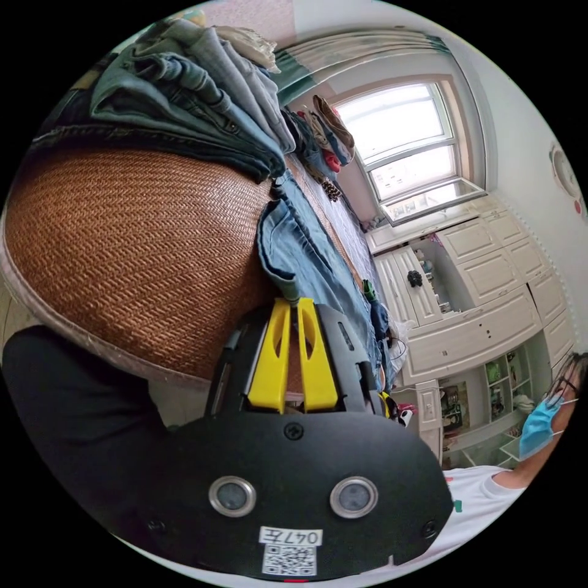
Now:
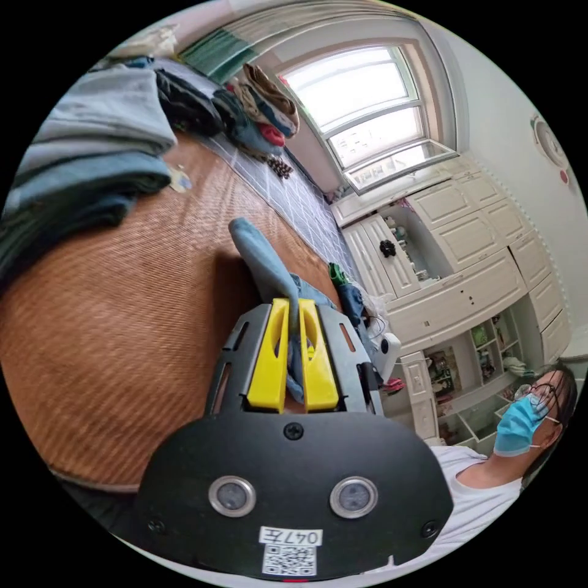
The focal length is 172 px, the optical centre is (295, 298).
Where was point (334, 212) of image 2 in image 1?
[367, 240]
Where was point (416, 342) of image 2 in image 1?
[433, 370]
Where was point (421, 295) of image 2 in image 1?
[442, 325]
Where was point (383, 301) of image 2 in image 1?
[406, 327]
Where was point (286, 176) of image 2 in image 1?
[335, 199]
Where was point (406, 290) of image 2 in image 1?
[428, 319]
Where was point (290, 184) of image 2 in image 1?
[335, 207]
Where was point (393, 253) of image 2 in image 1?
[419, 284]
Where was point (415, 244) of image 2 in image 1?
[441, 279]
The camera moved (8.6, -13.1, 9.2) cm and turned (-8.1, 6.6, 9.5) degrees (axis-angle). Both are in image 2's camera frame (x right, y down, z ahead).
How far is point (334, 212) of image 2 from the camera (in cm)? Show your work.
Match in image 1: (367, 240)
Lens distortion: too large to triangulate
Estimated depth ~ 219.9 cm
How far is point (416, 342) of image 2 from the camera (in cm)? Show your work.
Match in image 1: (433, 370)
Lens distortion: too large to triangulate
Estimated depth ~ 134.1 cm
